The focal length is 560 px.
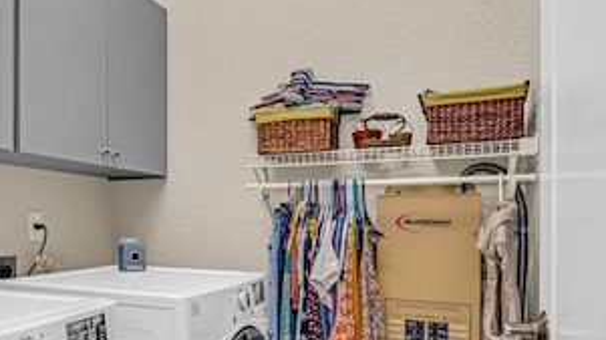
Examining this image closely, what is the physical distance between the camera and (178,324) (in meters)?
1.39

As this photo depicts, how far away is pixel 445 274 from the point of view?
6.92 feet

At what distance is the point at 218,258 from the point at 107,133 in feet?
2.47

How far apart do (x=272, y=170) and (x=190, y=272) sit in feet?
1.91

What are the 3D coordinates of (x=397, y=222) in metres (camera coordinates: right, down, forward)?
(0.33, 0.20, 2.17)

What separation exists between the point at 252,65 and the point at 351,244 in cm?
94

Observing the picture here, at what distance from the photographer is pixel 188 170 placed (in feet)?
8.17

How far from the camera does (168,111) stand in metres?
2.53

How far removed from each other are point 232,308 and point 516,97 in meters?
1.14

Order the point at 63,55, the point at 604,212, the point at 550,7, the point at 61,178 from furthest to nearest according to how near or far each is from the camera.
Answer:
the point at 61,178 > the point at 63,55 > the point at 550,7 > the point at 604,212

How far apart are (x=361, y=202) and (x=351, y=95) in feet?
1.52

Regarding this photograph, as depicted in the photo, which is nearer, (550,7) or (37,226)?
(550,7)

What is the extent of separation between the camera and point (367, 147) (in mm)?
2166

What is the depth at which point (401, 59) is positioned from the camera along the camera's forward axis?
2.34m

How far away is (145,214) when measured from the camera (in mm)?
2539

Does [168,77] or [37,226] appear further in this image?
[168,77]

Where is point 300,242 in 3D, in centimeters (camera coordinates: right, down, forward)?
(-2, 27, 206)

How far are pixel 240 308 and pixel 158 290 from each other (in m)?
0.32

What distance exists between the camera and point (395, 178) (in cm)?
225

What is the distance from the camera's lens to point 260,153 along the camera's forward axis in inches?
88.3

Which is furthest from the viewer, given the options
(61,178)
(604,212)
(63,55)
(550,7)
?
(61,178)

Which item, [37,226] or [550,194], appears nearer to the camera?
[550,194]

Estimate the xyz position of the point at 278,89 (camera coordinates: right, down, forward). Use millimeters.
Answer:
(-119, -324, 2362)
